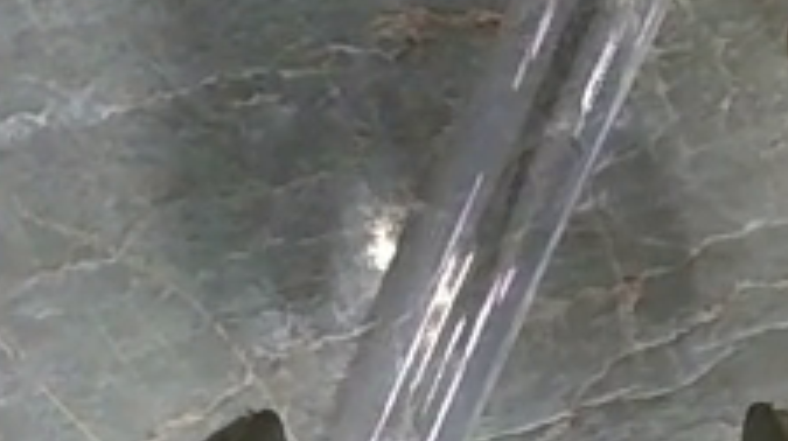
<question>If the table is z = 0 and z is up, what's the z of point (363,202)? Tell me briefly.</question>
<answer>It's 0.0 cm up.</answer>
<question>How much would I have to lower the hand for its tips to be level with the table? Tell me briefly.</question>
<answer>The drop is 2.0 cm.</answer>
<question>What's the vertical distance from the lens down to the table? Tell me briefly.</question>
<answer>The camera is at 14.3 cm.</answer>
